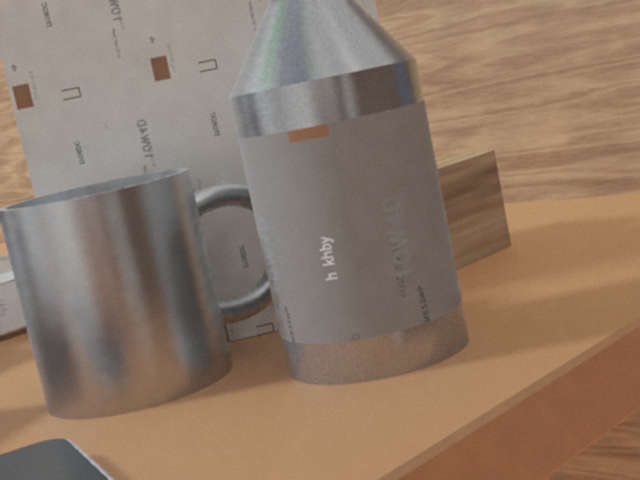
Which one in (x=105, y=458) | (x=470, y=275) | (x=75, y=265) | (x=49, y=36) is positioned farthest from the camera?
(x=470, y=275)

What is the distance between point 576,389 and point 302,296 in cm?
9.5

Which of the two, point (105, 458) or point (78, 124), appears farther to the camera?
point (78, 124)

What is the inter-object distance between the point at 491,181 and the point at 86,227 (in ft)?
0.772

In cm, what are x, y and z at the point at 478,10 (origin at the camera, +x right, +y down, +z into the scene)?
(13.1, -18.9, 89.3)

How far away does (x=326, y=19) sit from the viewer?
1.183 ft

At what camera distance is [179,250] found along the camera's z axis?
15.56 inches

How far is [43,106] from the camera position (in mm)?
445

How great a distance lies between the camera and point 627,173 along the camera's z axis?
83.7cm

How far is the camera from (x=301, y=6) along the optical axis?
0.364 metres

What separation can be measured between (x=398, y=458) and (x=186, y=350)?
0.420 feet

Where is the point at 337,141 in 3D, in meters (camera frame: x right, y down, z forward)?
(0.006, -0.032, 0.353)

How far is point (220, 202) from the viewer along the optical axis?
0.427 m

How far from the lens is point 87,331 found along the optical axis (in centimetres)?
38.4

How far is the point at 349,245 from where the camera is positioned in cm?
35.8

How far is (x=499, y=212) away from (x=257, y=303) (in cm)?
16.5

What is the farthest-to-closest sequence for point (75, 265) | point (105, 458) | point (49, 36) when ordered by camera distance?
1. point (49, 36)
2. point (75, 265)
3. point (105, 458)

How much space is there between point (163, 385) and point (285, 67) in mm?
123

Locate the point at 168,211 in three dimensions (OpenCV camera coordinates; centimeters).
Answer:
(-5.5, -1.0, 39.2)

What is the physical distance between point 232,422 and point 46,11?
19.4 cm

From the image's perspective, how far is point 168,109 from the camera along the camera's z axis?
0.450 m

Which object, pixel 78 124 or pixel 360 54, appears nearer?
pixel 360 54
